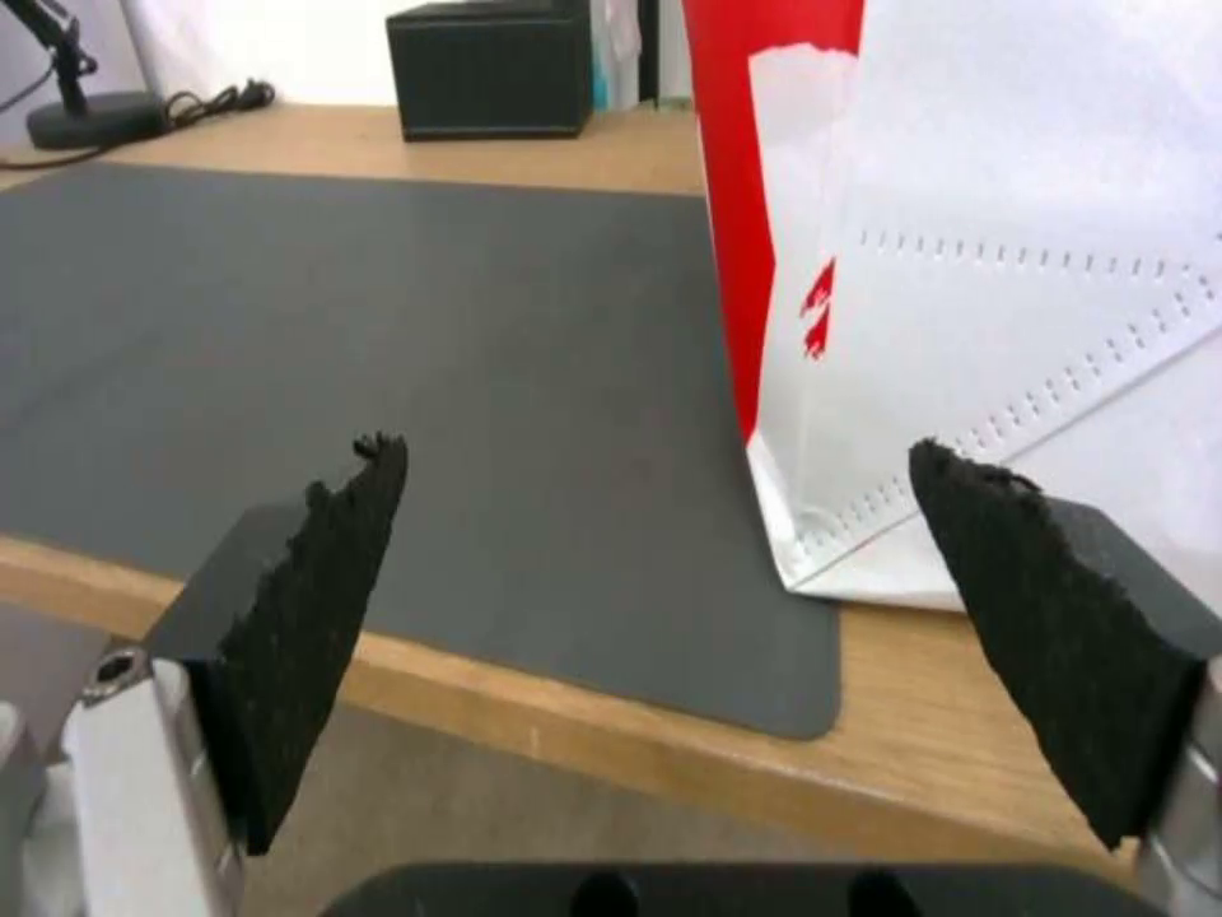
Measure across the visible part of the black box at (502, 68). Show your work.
Actual size ≈ 21.4 cm
Endpoints: (393, 71), (590, 66)
Apparent size = √((590 - 393)² + (71 - 66)²) = 197 px
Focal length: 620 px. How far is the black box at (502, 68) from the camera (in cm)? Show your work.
Depth = focal length · actual size / apparent size = 620 · 21.4 / 197 = 67.4 cm
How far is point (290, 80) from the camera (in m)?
0.888
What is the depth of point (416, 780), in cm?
105.4
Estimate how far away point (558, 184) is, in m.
0.570
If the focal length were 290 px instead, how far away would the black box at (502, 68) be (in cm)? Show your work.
Depth = focal length · actual size / apparent size = 290 · 21.4 / 197 = 31.5 cm
